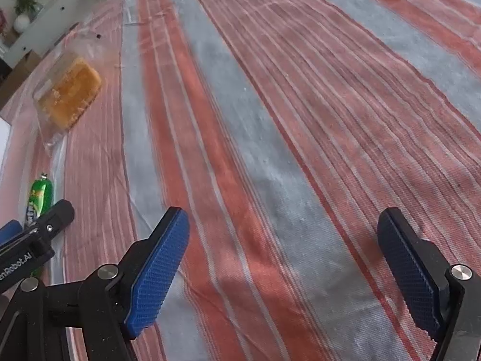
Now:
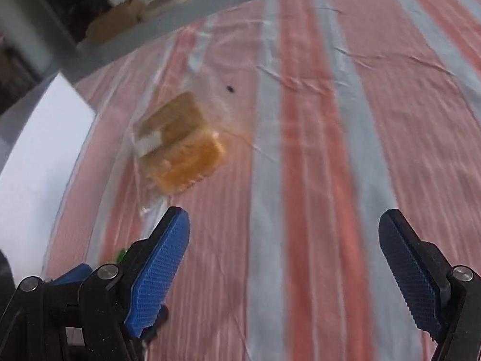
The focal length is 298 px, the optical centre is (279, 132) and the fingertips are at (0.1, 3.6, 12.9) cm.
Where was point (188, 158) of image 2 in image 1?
[72, 86]
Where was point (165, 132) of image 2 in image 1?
[54, 77]
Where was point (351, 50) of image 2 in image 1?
out of view
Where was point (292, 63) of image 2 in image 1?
[146, 10]
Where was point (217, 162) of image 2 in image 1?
[96, 88]
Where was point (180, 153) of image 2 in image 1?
[64, 82]
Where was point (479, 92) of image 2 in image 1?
out of view
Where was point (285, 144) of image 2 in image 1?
[142, 53]
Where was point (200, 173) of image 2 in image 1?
[84, 100]
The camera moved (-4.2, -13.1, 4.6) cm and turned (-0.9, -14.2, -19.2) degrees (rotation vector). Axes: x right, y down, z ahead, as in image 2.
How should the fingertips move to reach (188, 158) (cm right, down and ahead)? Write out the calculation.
In image 1: (72, 86)
Lens distortion: too large to triangulate
Estimated depth ≈ 24.4 cm
Right of the camera ≈ -7.7 cm
Down from the camera ≈ 2.2 cm
Offset = (right, down, depth) - fingertips = (-7.7, 2.2, 24.4) - (0.1, 3.6, 12.9) = (-7.8, -1.4, 11.5) cm
If I closed now, would that point be between the fingertips? no
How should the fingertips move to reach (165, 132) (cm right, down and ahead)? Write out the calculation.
In image 1: (54, 77)
Lens distortion: too large to triangulate
Estimated depth ≈ 26.1 cm
Right of the camera ≈ -10.5 cm
Down from the camera ≈ 0.0 cm
Offset = (right, down, depth) - fingertips = (-10.5, 0.0, 26.1) - (0.1, 3.6, 12.9) = (-10.6, -3.6, 13.2) cm
If I closed now, would that point be between the fingertips? no
